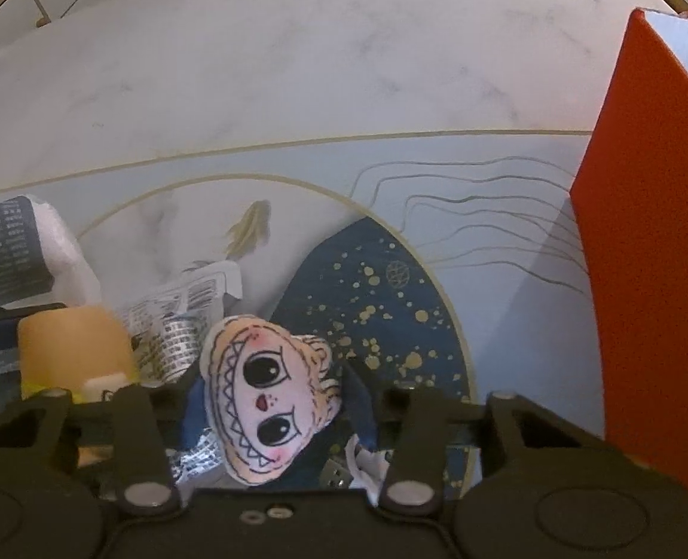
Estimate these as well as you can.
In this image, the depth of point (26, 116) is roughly thirty-one centimetres.
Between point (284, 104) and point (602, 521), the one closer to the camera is point (602, 521).
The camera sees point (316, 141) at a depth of twenty-four centimetres.
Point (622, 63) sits thirteen centimetres from the camera.
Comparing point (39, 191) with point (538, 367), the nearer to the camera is point (538, 367).
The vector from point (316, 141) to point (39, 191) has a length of twenty centimetres.
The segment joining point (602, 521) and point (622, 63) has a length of sixteen centimetres.
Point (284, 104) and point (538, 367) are twenty-one centimetres apart.
